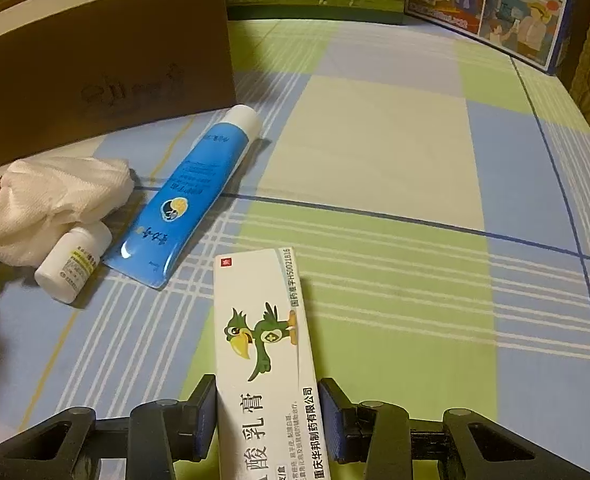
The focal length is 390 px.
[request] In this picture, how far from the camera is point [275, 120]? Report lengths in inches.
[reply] 12.2 in.
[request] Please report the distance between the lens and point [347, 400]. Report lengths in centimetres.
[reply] 11.1 cm.
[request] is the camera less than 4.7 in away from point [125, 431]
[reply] Yes.
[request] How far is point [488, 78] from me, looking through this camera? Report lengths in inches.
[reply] 14.8 in.
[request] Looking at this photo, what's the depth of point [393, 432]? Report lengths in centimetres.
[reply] 7.9 cm.
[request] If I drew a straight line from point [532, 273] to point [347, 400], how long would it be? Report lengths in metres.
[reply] 0.168 m.
